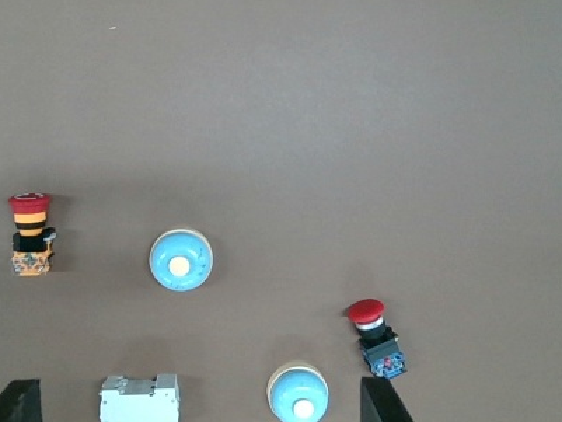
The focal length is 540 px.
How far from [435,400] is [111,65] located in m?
0.50

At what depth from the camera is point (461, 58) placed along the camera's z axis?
22.38 inches

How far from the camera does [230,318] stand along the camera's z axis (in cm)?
57.5

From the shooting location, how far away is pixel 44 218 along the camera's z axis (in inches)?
20.26

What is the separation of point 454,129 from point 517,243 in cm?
14.2

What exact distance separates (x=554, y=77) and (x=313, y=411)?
426mm

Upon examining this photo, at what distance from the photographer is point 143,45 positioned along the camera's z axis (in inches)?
20.60

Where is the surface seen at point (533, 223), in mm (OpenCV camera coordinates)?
(269, 13, 603)

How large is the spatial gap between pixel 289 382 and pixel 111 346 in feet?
0.62

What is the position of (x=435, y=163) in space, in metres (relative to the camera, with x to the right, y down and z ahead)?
(0.160, -0.050, 0.580)

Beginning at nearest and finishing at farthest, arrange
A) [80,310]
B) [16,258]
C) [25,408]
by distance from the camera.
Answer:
[25,408] < [16,258] < [80,310]

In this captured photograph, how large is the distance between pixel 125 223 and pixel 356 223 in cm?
24.0

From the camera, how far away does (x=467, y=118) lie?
57.8 centimetres

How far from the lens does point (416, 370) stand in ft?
2.00

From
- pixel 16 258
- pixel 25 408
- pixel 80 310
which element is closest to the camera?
pixel 25 408

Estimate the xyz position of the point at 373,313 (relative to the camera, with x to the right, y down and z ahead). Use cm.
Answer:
(9.3, 10.3, 56.4)

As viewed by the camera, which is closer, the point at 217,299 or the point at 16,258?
the point at 16,258

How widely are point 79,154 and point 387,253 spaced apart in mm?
335

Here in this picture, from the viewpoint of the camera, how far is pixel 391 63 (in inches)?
22.02

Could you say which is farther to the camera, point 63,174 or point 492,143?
point 492,143

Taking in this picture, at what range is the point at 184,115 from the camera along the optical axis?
1.766ft

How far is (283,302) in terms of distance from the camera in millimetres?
580
